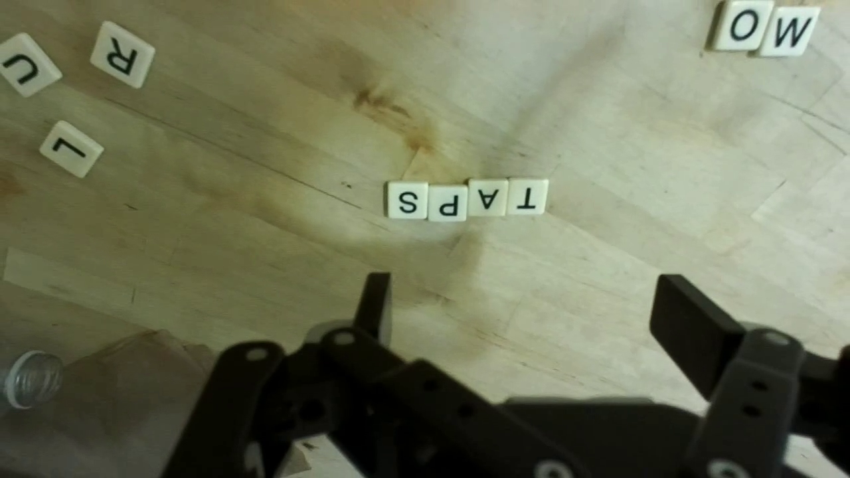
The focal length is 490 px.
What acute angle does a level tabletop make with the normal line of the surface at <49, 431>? 82°.
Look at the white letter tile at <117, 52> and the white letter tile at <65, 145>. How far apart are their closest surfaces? 1.2 inches.
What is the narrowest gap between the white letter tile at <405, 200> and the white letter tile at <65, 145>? 4.9 inches.
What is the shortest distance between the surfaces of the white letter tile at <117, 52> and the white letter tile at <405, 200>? 4.2 inches.
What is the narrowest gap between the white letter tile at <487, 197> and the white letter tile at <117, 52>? 5.5 inches.
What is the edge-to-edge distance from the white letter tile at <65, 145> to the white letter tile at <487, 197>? 6.3 inches.
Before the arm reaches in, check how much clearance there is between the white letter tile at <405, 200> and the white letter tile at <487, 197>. 0.7 inches.
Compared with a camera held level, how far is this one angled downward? 58°.
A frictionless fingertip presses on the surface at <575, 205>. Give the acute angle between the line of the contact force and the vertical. 0°.
